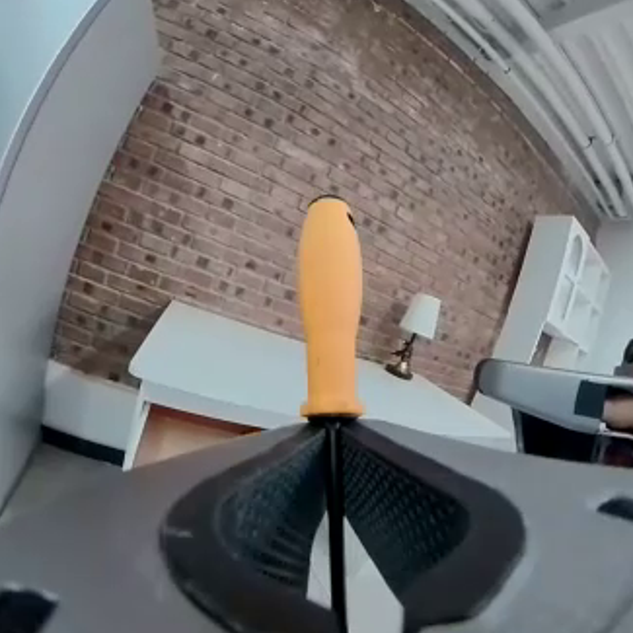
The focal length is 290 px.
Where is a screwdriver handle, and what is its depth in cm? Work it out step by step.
Pixel: (328, 308)
Opposite edges: (299, 307), (361, 306)
Span in the image = sqrt((361 - 299)**2 + (307 - 306)**2) = 62 px
Actual span ~ 2.4 cm
Distance from the camera = focal length * actual span / span in the image = 290 * 2.4 / 62 = 11.2 cm
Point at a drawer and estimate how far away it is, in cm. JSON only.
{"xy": [186, 435], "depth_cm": 65.3}
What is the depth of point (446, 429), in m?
0.791
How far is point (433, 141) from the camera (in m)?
1.367
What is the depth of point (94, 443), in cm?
90.3
